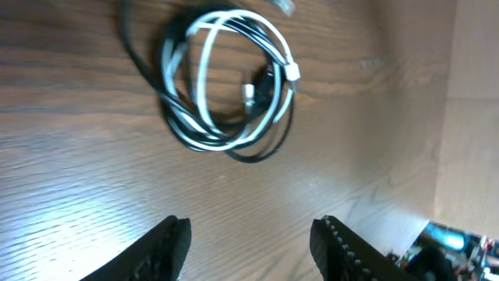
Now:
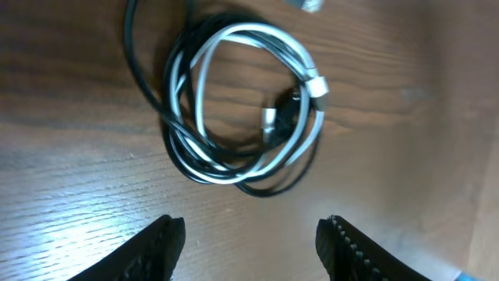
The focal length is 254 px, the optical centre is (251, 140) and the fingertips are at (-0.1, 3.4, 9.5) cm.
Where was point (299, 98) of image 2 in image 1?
[273, 74]
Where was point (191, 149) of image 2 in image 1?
[187, 124]
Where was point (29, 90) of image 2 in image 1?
[44, 83]
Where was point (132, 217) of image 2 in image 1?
[142, 187]
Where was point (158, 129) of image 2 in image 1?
[157, 110]
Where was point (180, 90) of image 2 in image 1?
[175, 74]
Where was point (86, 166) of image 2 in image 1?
[100, 145]
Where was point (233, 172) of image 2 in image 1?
[224, 141]
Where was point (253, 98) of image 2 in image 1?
[234, 77]
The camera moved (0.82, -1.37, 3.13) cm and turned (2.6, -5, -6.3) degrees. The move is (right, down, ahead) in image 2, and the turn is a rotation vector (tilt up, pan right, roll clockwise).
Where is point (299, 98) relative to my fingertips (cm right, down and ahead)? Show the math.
Match in image 1: (273, 74)
Lens distortion: small
With the camera's turn undone = (273, 74) rotated by (-2.6, 5, 6.3) degrees = (302, 89)
Shift in y = 89 - 98 = -9 px, too small to triangulate
Estimated depth ≈ 21.5 cm
Right of the camera = (x - centre x) * depth / focal length = (299 - 251) * 21.5 / 254 = 4.1 cm
Down from the camera = (y - centre y) * depth / focal length = (98 - 140) * 21.5 / 254 = -3.6 cm
Offset = (right, down, depth) - fingertips = (4.1, -3.6, 21.5) - (-0.1, 3.4, 9.5) = (4.2, -7.0, 12.0) cm
Between the fingers? no
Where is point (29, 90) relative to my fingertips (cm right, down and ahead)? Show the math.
Match in image 1: (44, 83)
Lens distortion: small
With the camera's turn undone = (44, 83) rotated by (-2.6, 5, 6.3) degrees = (87, 79)
Shift in x = 87 - 29 = 58 px
Pixels from centre = 87 - 251 = -164 px
Depth = (focal length * move right - pixels from centre * move ahead) / shift = (254 * 0.82 - (-164) * 3.13) / 58 = (208.28 - (-513.32)) / 58 = 721.6 / 58 = 12.4 cm
Right of the camera ≈ -11.0 cm
Down from the camera ≈ -2.5 cm
Offset = (right, down, depth) - fingertips = (-11.0, -2.5, 12.4) - (-0.1, 3.4, 9.5) = (-10.9, -5.9, 2.9) cm
Between the fingers? no
